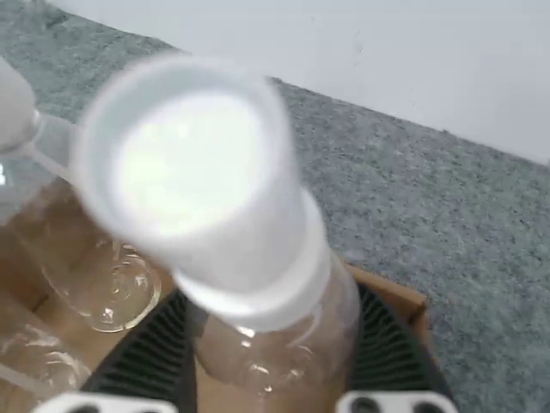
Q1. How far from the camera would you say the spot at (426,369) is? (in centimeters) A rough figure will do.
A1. 8 cm

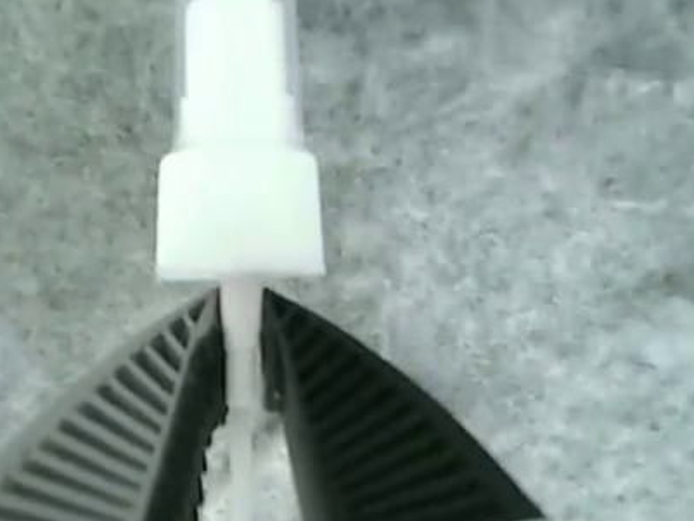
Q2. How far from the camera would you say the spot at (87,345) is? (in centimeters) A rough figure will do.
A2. 17 cm

